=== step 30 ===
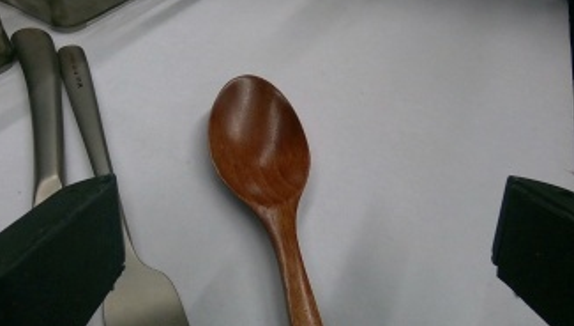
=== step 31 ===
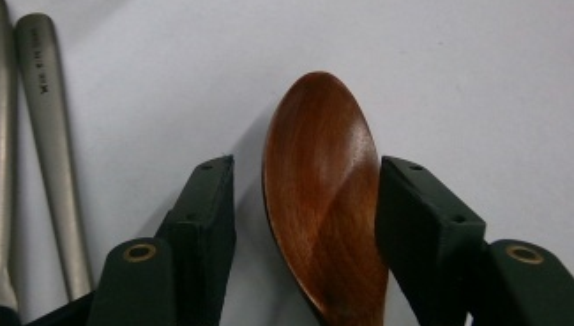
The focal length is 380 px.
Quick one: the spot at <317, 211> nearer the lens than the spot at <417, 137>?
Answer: yes
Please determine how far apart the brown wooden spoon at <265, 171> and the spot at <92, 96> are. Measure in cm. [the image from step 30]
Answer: about 9.0 cm
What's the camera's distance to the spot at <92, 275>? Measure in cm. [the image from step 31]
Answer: about 9.9 cm
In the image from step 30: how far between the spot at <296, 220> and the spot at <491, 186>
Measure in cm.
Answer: about 10.2 cm
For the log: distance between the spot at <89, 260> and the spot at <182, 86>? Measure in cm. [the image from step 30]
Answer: about 13.5 cm
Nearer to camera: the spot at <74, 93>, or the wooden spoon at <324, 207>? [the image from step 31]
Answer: the wooden spoon at <324, 207>
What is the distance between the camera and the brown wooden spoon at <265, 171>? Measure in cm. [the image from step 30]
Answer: about 15.3 cm
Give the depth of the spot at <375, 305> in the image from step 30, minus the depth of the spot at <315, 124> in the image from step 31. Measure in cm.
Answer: 3.5 cm
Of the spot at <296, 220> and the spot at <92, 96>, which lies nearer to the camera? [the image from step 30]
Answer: the spot at <296, 220>
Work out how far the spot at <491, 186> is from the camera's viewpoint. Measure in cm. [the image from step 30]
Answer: about 18.3 cm
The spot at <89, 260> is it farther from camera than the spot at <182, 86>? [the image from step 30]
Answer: no
